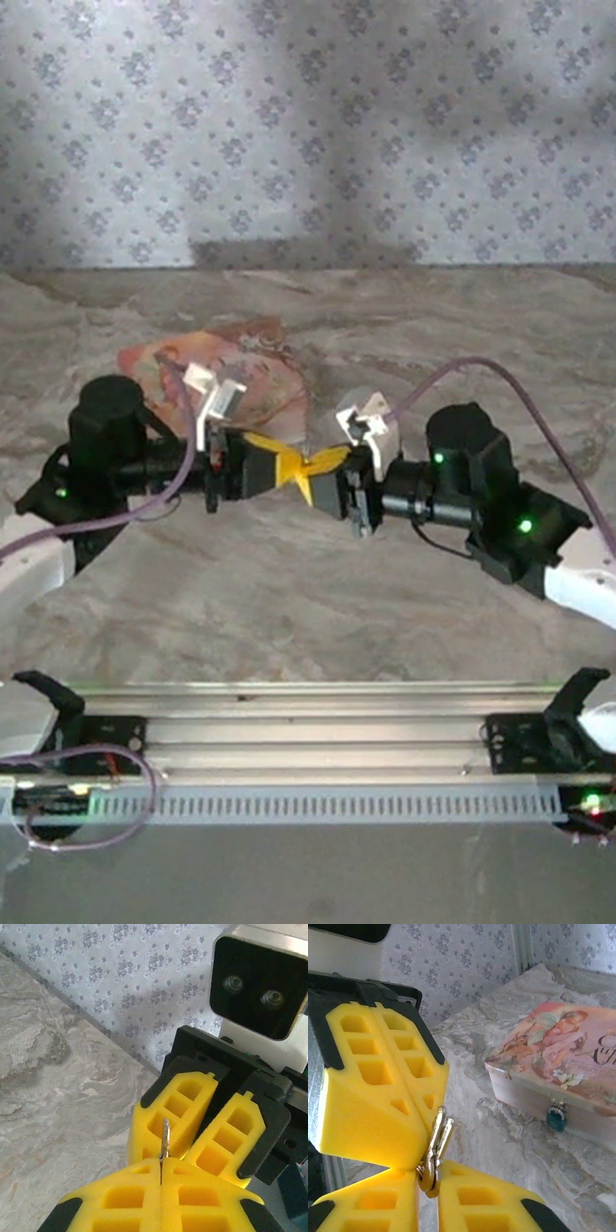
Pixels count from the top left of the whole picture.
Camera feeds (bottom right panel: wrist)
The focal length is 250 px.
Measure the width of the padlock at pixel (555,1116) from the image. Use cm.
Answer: 2.4 cm
